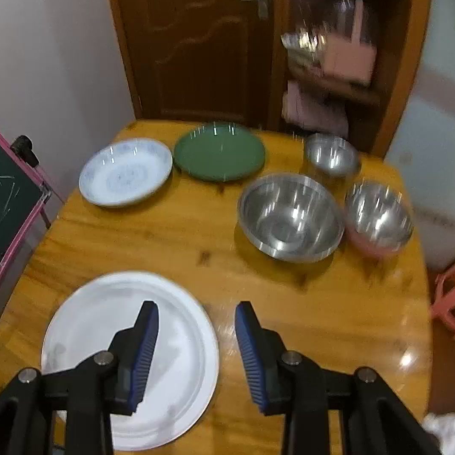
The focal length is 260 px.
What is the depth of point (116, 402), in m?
0.061
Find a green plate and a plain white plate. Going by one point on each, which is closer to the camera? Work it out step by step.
Green plate: pixel (219, 152), depth ≈ 48.7 cm
Plain white plate: pixel (175, 359), depth ≈ 28.2 cm
Depths: 28.2 < 48.7
Closer to the camera: plain white plate
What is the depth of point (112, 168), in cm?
48.5
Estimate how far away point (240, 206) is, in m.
0.348
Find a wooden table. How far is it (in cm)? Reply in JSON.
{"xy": [302, 309], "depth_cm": 31.0}
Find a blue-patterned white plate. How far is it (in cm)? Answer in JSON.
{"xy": [125, 171], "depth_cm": 47.6}
